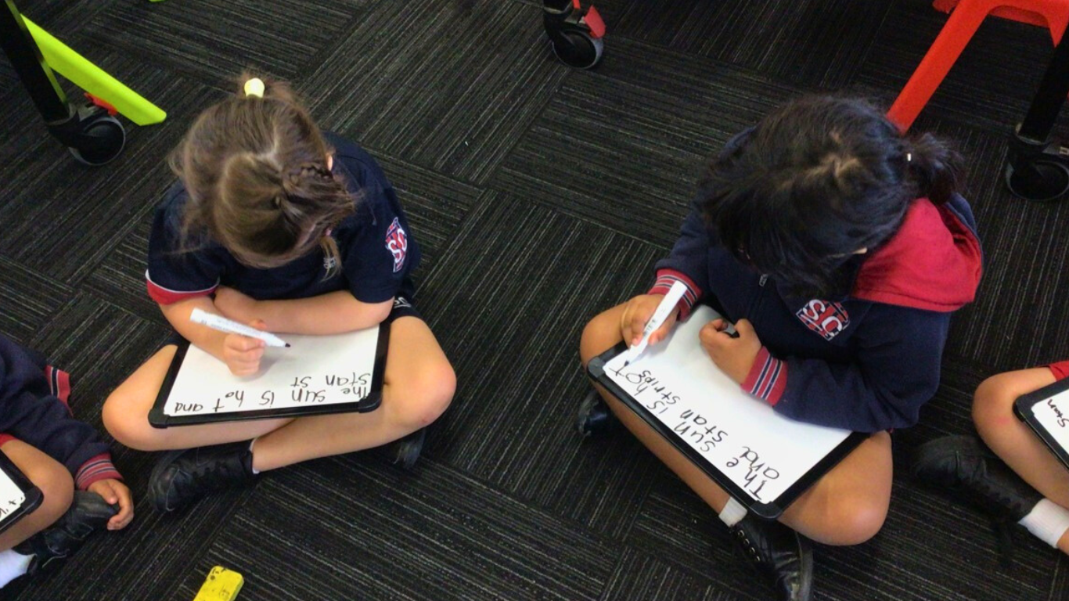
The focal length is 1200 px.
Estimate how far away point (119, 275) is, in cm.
207.5
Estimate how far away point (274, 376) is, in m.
1.691
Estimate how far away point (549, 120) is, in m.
2.214
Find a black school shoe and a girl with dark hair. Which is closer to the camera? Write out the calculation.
Black school shoe: at (974, 477), depth ≈ 170.3 cm
Girl with dark hair: at (815, 302), depth ≈ 153.6 cm
Comparison: 153.6 < 170.3
Answer: girl with dark hair
